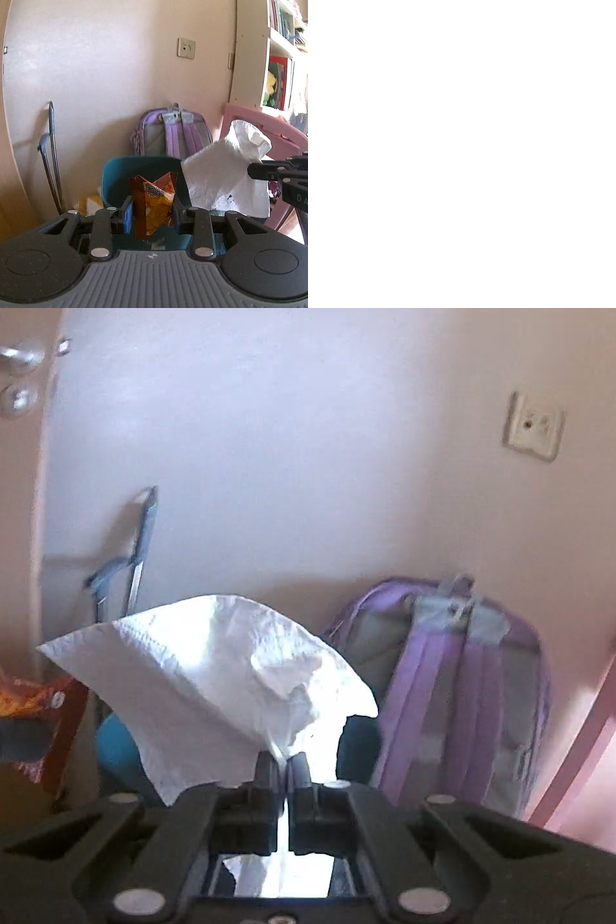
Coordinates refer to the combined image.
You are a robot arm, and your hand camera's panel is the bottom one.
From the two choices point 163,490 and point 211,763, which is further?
point 163,490

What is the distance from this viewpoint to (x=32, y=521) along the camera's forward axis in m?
0.624

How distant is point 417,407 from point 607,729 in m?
0.575

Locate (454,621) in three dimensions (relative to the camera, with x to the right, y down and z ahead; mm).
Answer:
(198, 6, 635)

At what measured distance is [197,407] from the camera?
65.8 cm

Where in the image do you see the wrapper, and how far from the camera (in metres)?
(34,702), 0.175 metres

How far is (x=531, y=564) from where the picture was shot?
2.211 feet

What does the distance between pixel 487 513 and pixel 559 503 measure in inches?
4.64

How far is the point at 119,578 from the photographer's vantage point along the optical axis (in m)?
0.718

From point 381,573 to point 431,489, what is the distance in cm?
14.3

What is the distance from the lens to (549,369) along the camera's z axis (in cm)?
58.0

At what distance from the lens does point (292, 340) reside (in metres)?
0.613

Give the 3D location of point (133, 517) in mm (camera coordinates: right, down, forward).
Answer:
(-275, -159, 720)

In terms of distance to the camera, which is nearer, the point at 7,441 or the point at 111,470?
the point at 7,441

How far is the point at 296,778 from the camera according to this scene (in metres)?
0.114

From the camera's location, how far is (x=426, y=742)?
23.86 inches

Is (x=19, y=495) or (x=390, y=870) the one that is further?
(x=19, y=495)

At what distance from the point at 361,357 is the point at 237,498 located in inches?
10.98

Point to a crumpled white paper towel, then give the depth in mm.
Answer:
[221,690], 149 mm
